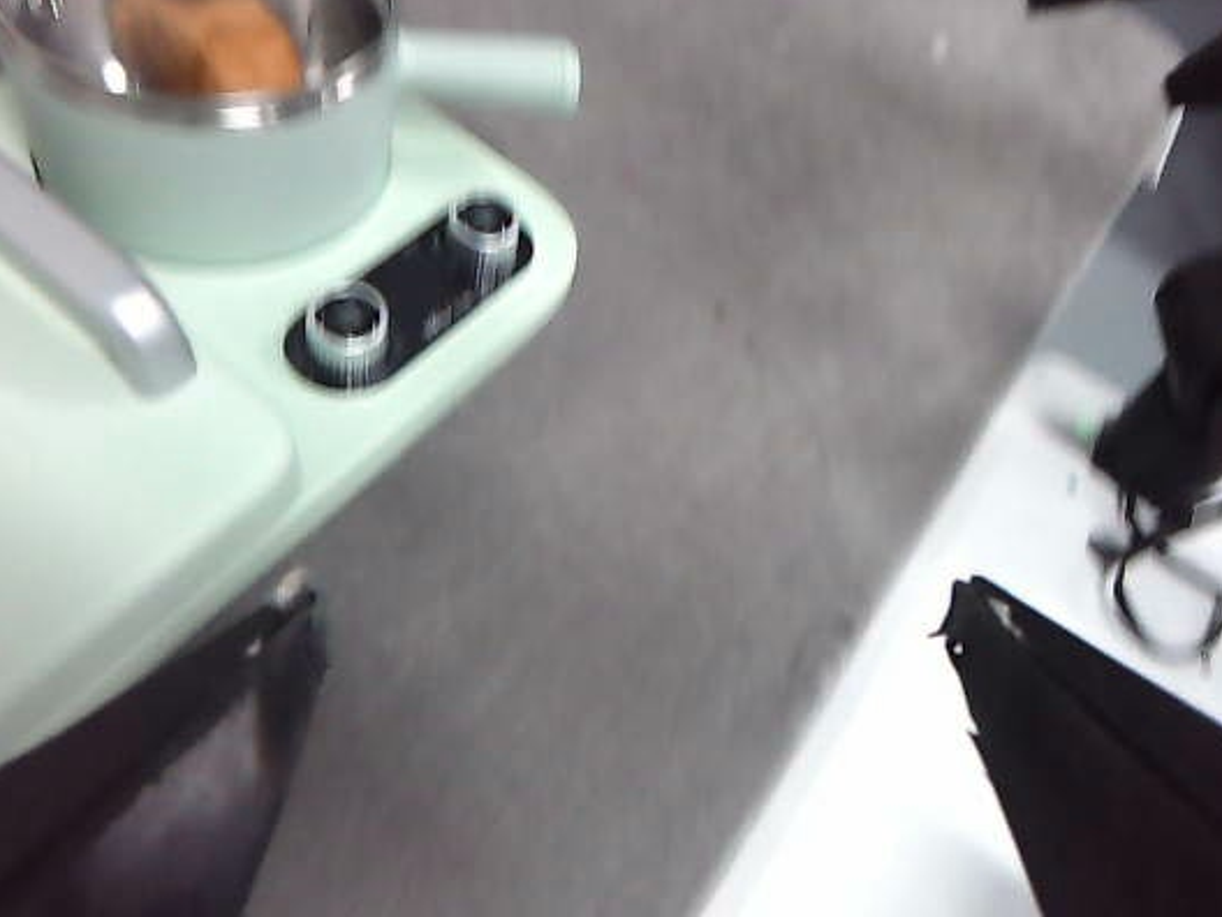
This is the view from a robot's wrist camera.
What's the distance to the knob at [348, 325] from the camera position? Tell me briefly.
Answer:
I'd estimate 43.3 cm.
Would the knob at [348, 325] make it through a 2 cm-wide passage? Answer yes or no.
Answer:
No.
